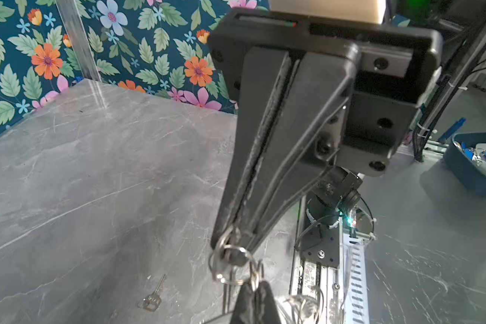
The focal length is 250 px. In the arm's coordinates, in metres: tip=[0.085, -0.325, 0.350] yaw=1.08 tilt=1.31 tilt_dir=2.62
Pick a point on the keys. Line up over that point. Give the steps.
Keys: pixel (231, 259)
Spot straight below the gripper: (254, 298)
Gap right in the image ≈ -0.010 m
Gap up in the image ≈ 0.007 m
Image right, in the arm's axes = (cos(yaw), sin(yaw)) = (cos(1.08), sin(1.08)) = (0.471, 0.882)
Image up, in the arm's axes = (-sin(yaw), cos(yaw)) = (-0.882, 0.471)
Move = gap right * image right + gap up * image up = -0.010 * (0.471, 0.882) + 0.007 * (-0.882, 0.471) = (-0.011, -0.006) m
Target = tip + move = (0.085, -0.325) + (-0.011, -0.006) = (0.074, -0.331) m
Distance to move = sqrt((-0.011)^2 + (-0.006)^2) = 0.013 m
Lined up to begin with (within 0.02 m)? 0.013 < 0.02, so yes
